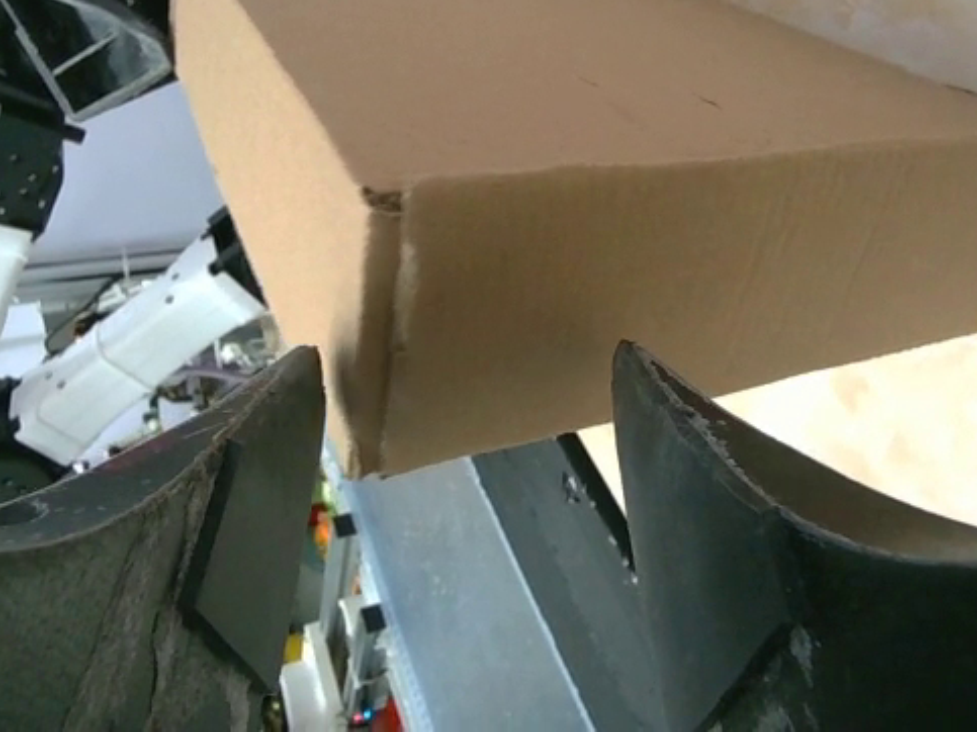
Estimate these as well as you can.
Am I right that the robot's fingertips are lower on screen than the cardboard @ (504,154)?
yes
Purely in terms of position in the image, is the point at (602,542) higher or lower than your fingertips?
lower
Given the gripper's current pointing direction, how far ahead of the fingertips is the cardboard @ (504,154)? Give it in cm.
1.6
